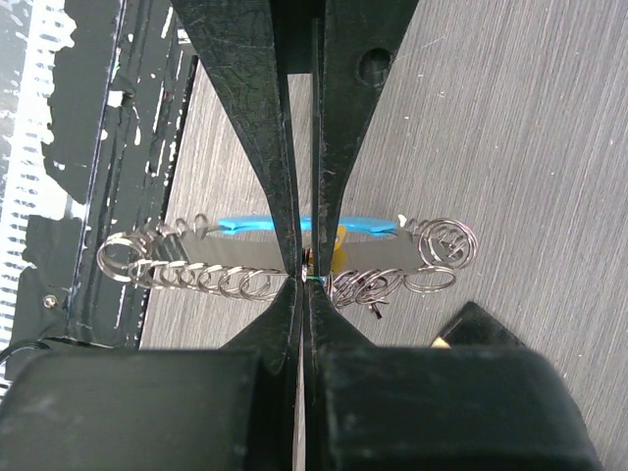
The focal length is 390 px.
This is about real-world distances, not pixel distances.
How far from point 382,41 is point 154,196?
0.270 m

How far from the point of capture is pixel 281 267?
167mm

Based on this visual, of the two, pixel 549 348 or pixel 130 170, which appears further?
pixel 549 348

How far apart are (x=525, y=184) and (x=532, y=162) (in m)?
0.019

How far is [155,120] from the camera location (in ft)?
1.008

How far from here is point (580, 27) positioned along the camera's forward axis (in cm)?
30.5

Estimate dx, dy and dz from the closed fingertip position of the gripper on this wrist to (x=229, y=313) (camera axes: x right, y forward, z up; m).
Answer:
(-0.066, 0.179, -0.045)

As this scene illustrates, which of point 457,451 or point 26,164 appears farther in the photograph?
point 26,164

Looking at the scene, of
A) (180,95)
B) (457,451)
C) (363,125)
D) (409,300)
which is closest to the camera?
(457,451)

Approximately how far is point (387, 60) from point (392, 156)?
0.754 feet

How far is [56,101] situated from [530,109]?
1.251ft

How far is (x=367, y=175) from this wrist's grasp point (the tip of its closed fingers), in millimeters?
188

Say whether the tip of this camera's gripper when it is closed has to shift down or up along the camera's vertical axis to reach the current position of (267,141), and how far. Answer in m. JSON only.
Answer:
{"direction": "up", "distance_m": 0.045}

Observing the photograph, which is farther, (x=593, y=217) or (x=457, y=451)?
(x=593, y=217)

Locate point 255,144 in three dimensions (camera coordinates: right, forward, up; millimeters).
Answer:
(-15, 106, 26)

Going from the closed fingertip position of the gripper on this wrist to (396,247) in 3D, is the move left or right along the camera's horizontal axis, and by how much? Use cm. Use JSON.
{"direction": "right", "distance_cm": 4.2}

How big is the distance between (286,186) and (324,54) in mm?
40

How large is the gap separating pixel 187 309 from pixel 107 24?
0.235 metres

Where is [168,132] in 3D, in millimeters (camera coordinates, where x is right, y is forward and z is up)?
(-113, 309, 86)

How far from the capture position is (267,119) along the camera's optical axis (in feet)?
0.330

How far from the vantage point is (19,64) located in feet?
0.978

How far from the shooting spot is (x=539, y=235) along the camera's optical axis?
1.066 feet

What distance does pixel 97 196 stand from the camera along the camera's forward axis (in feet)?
1.026

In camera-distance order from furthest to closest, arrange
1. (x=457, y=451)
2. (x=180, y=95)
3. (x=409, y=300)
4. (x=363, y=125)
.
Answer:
(x=409, y=300)
(x=180, y=95)
(x=363, y=125)
(x=457, y=451)

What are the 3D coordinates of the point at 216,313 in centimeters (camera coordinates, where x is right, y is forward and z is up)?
(-7.9, 32.8, -6.3)

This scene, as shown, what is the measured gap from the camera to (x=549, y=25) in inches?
11.97

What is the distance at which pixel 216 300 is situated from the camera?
0.327 metres
